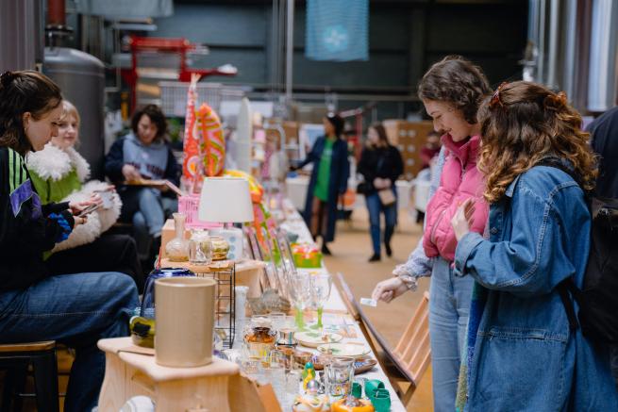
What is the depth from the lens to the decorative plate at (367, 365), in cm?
249.0
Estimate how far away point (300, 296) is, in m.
2.91
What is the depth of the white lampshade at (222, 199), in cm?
283.2
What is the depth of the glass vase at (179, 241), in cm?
268.9
